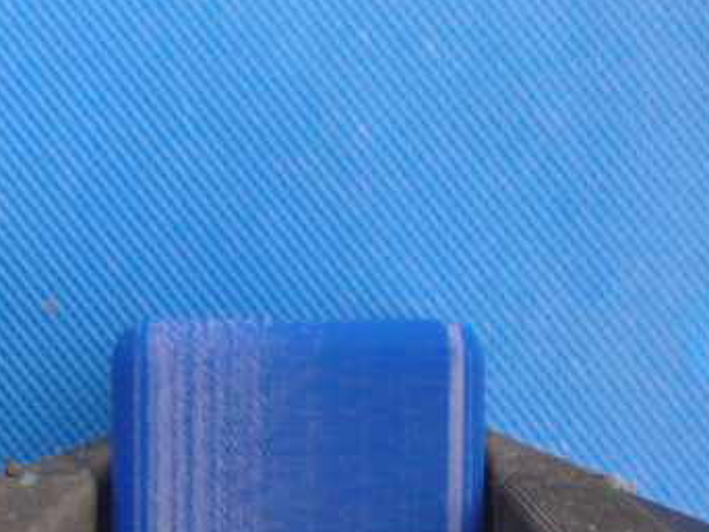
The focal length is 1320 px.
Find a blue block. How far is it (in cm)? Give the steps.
Pixel: (298, 464)
Opposite edges: (114, 513), (482, 513)
Size in the image = 482 - 114 = 368 px
Real size ≈ 3.8 cm
Depth = focal length · real size / size in the image = 1320 · 3.8 / 368 = 13.6 cm
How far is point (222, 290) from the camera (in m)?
0.177
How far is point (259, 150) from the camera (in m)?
0.176
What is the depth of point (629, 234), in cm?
17.7
